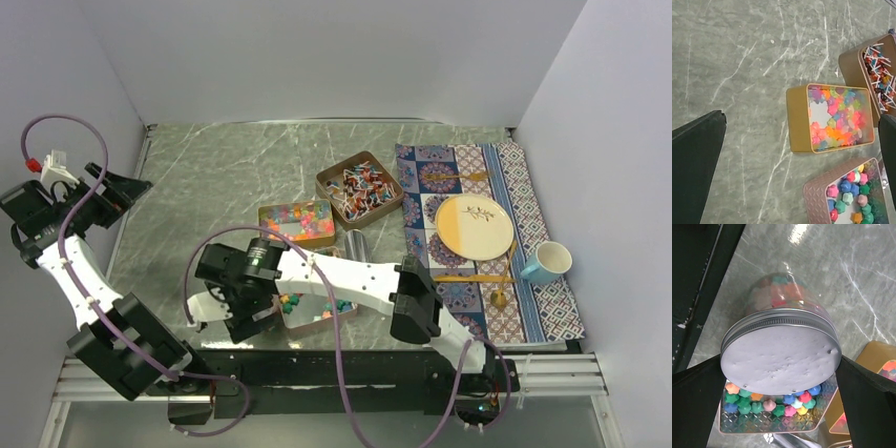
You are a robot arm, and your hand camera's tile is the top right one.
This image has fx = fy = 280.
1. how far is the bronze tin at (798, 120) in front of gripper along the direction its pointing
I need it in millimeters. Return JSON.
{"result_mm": 165}
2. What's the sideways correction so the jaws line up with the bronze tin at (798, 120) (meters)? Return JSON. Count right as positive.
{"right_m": -0.020}
